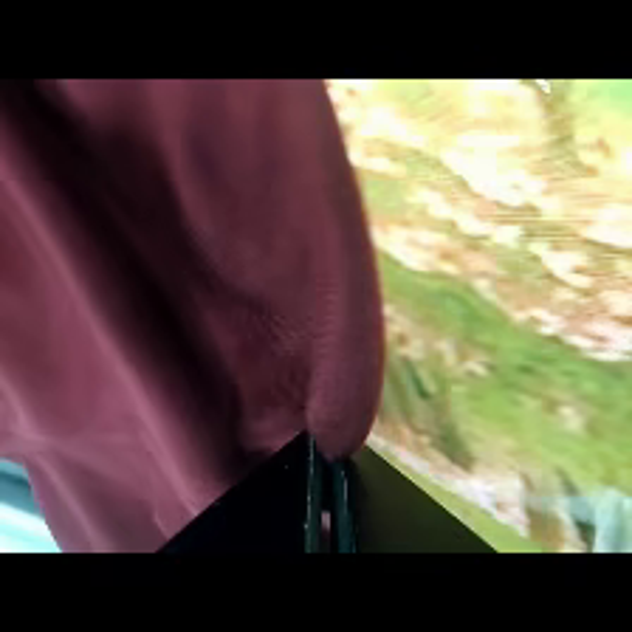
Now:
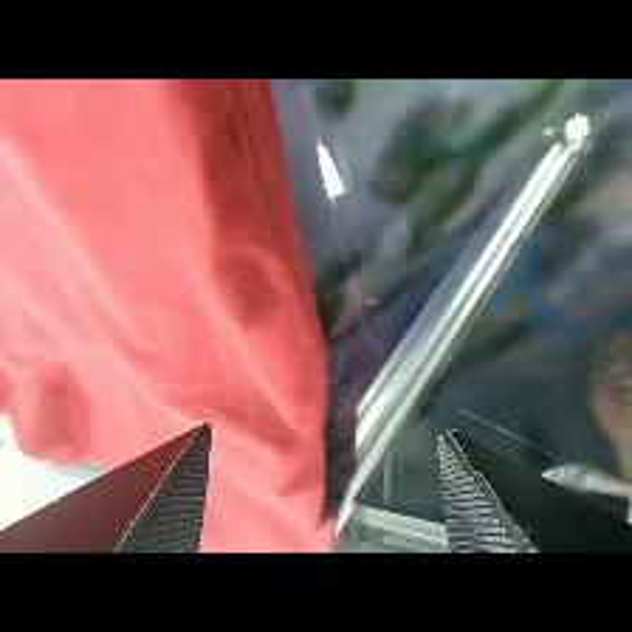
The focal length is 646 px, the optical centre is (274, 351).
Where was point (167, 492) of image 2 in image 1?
on the gripper
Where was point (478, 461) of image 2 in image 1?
on the gripper
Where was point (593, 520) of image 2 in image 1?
on the gripper
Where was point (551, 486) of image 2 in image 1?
on the gripper
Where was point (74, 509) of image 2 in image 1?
on the gripper
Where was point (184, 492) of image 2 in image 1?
on the gripper
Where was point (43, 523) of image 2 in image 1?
on the gripper
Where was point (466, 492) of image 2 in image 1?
on the gripper
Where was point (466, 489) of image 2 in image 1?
on the gripper
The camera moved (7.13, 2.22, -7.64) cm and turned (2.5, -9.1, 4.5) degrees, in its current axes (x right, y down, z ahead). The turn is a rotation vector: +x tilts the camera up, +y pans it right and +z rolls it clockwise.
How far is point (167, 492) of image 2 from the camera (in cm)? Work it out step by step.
In image 1: it moves with the camera, so can't triangulate
Depth by eye ≈ 13.4 cm
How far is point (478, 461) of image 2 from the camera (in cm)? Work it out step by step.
In image 1: it moves with the camera, so can't triangulate
Depth by eye ≈ 14.0 cm
